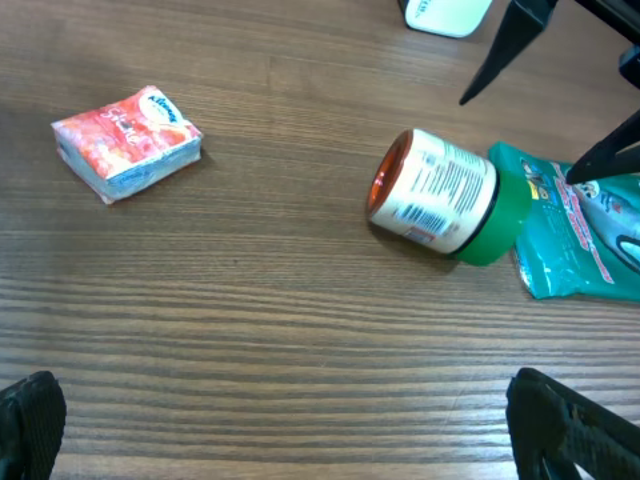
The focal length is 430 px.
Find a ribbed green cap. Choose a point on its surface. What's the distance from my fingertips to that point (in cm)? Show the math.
Where the fingertips would meet: at (283, 394), depth ≈ 9.5 cm
Ribbed green cap: at (492, 242), depth ≈ 26.4 cm
Ahead = object depth - fingertip depth = 26.4 - 9.5 = 16.9 cm
Right of the fingertips ≈ 12.6 cm
Down from the fingertips ≈ -3.3 cm
Total distance = √(ahead² + right² + down²) = √(16.9² + 12.6² + (-3.3)²) = 21.3 cm
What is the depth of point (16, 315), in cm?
21.5
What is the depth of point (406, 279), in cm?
28.8
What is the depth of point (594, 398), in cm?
27.8
